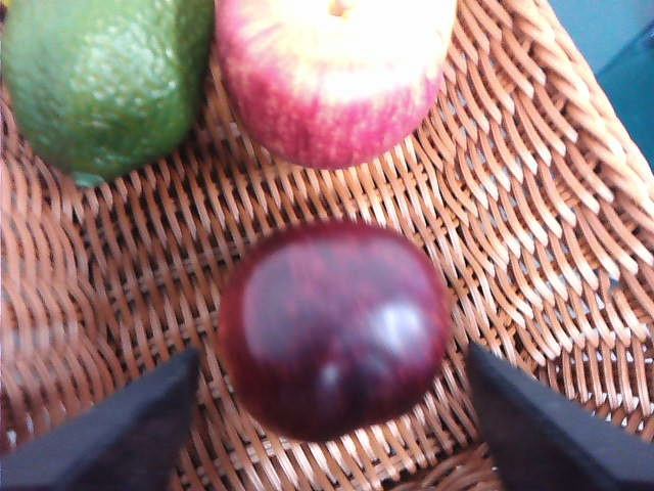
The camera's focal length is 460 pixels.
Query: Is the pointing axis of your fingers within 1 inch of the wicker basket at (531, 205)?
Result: No
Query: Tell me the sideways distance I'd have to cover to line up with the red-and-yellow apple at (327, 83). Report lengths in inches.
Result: My estimate is 0.1 inches to the left.
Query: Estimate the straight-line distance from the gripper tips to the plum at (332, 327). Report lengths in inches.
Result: Approximately 1.0 inches.
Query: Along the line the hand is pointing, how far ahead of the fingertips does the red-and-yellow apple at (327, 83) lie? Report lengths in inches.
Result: Approx. 0.8 inches.
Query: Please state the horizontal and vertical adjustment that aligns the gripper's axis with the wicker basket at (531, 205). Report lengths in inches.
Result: In the tool frame, pointing the fingers straight at the wicker basket at (531, 205) calls for a shift of 2.6 inches to the right and 1.1 inches up.
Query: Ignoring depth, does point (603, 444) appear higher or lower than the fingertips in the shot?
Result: Point (603, 444) is lower in the shot.
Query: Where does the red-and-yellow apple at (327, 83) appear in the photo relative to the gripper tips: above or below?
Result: The red-and-yellow apple at (327, 83) appears above the gripper tips in the photo.
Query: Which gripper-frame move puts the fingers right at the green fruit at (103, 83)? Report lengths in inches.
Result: To get to the green fruit at (103, 83): 2.5 inches to the left, 2.7 inches up and 1.1 inches forward.
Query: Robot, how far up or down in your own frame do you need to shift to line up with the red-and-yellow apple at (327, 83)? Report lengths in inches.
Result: Move 2.7 inches up.
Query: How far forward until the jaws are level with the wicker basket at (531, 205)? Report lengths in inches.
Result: About 1.8 inches.
